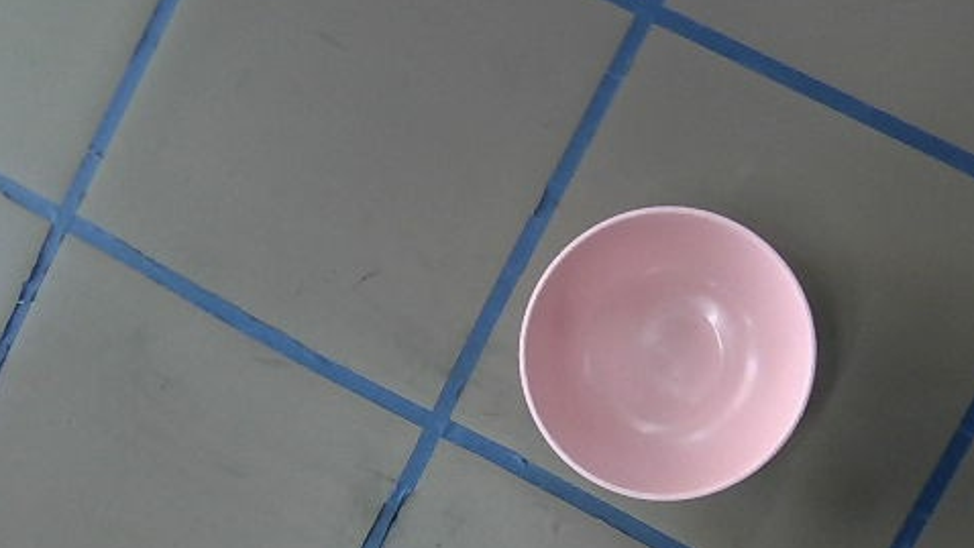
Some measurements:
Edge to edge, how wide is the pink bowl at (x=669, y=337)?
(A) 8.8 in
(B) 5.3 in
(B)
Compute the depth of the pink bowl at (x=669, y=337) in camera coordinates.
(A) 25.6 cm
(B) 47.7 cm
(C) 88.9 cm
(B)
